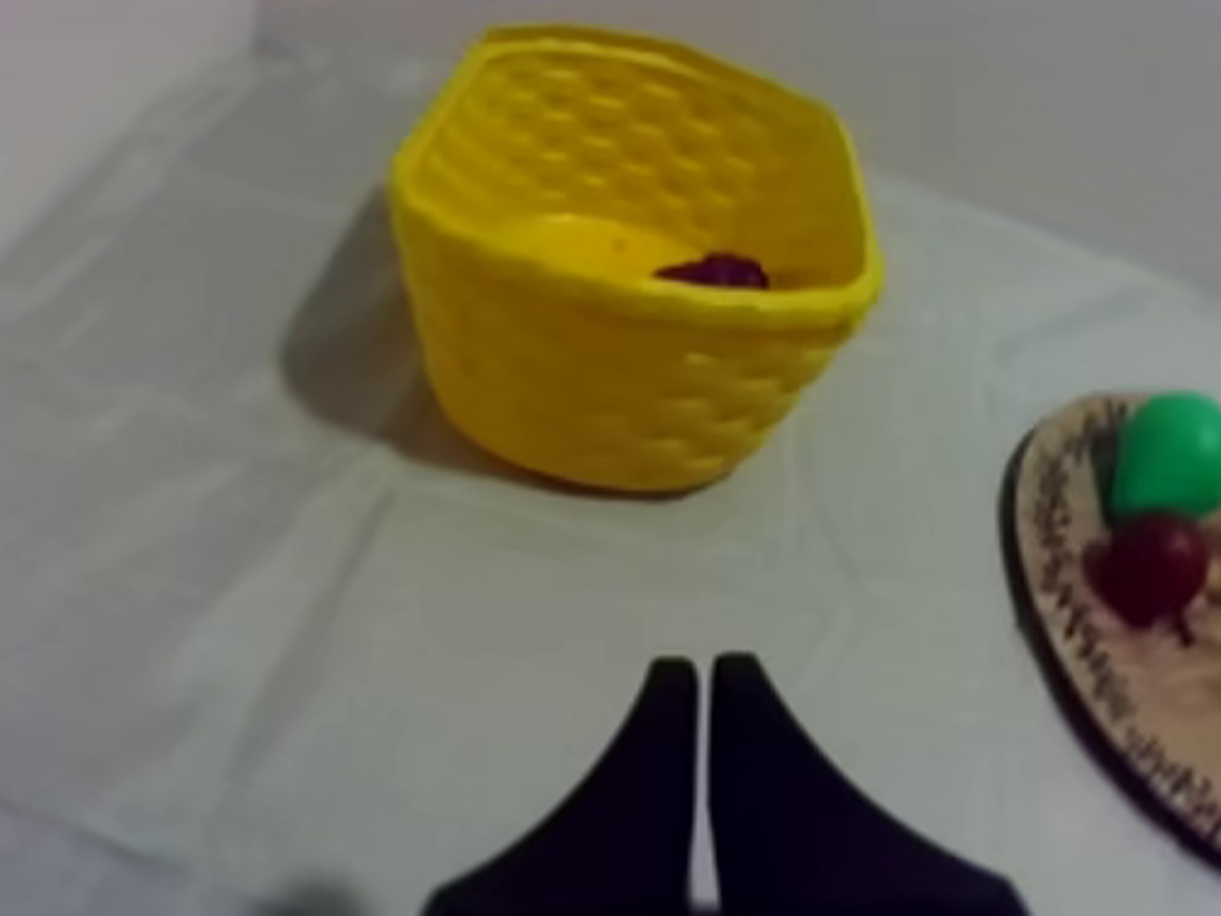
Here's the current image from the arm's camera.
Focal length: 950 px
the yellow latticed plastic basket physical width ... 17.9 cm
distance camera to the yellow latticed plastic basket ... 33.3 cm
